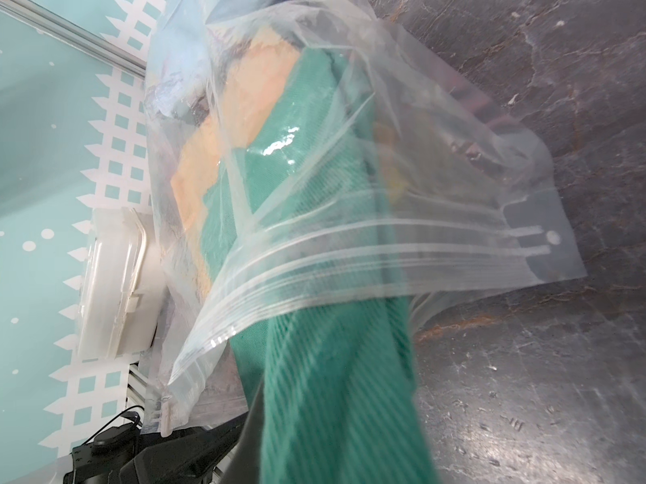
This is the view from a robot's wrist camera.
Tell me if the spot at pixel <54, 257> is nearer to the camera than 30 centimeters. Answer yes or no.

no

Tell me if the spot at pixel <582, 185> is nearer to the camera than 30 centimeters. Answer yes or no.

yes

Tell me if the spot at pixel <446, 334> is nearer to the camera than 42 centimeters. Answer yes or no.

yes

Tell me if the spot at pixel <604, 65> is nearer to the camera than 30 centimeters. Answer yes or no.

yes

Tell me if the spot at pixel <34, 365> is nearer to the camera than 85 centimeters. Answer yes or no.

yes

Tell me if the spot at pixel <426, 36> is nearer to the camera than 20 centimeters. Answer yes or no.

no

